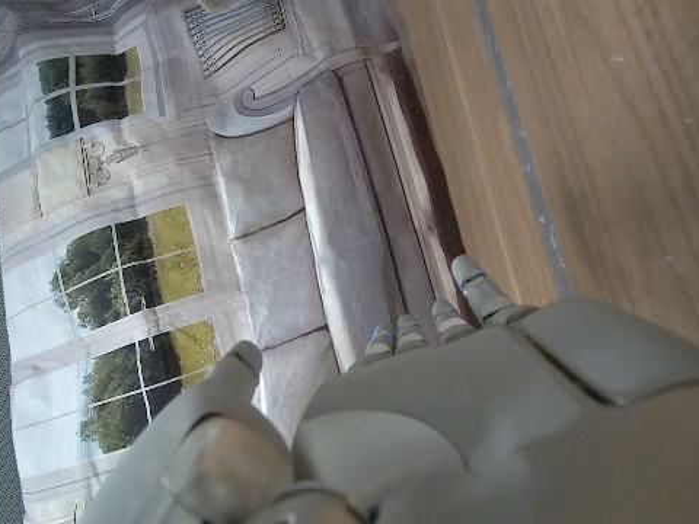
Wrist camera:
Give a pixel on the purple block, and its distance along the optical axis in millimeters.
Not found.

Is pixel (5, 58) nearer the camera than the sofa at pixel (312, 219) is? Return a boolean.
False

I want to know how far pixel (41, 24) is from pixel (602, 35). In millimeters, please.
992

